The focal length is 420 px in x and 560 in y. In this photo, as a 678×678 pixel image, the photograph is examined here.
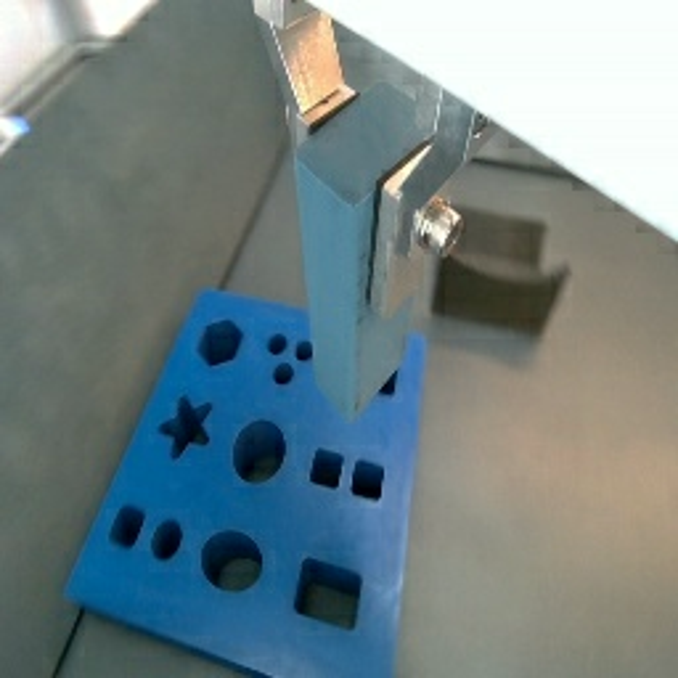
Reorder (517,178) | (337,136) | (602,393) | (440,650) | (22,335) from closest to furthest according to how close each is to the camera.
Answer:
(337,136) < (440,650) < (22,335) < (602,393) < (517,178)

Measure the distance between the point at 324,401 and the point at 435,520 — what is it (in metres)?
0.12

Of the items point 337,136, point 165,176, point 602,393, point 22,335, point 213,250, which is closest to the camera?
point 337,136

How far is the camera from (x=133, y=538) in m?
0.33

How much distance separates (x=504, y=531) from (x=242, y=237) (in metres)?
0.39

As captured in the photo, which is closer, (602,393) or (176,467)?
(176,467)

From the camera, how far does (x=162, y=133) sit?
0.45 meters

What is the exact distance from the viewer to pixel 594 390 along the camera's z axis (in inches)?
16.11

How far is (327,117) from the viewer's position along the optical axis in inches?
5.29

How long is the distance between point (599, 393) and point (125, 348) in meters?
0.46

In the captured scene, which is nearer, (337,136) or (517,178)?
(337,136)

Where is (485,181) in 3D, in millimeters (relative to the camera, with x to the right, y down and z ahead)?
(216, -168, 576)

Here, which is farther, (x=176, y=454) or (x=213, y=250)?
(x=213, y=250)

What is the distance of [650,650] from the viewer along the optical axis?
303 millimetres

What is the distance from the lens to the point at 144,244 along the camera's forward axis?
427 mm

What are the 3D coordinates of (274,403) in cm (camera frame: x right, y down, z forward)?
(-4.9, 4.0, 35.5)

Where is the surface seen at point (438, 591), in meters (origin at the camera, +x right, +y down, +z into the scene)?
(0.085, 0.149, 0.327)

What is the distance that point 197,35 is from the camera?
495 mm

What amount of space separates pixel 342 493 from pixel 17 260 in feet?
0.98

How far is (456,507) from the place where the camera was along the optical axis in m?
0.36

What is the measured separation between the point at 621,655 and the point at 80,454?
43.8 cm

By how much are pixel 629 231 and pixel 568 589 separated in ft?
1.21

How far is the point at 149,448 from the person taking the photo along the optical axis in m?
0.34
